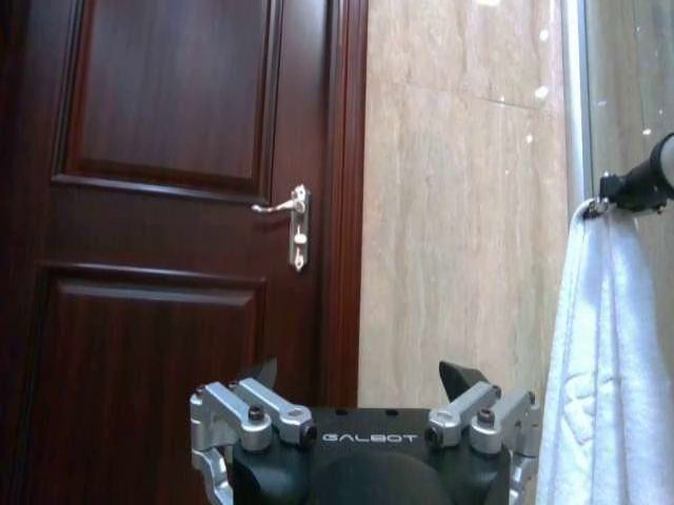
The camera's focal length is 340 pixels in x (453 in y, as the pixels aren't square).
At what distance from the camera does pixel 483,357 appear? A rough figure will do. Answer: 71 centimeters
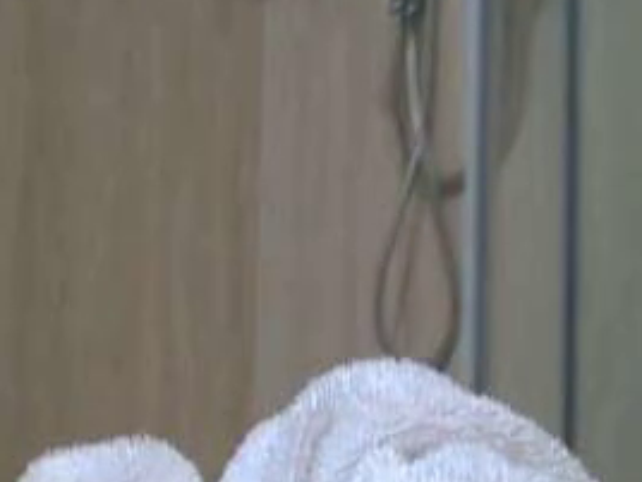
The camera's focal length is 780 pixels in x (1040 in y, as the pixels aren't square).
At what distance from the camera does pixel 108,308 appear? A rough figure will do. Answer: 123 centimeters
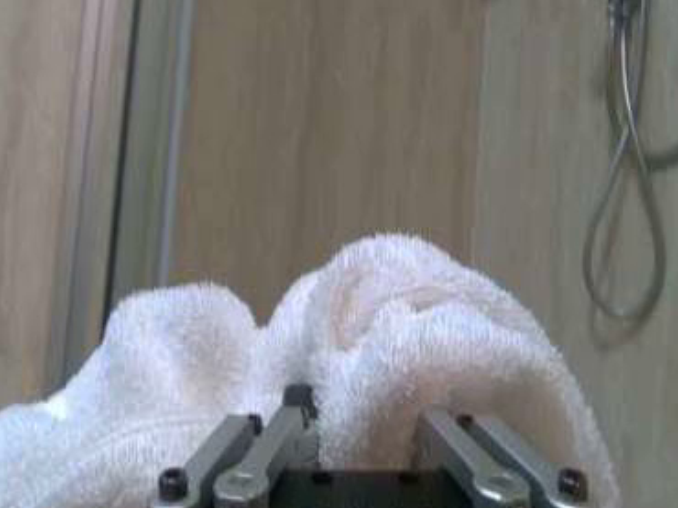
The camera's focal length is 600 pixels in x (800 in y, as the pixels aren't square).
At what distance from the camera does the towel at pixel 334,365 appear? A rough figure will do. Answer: 21 centimeters
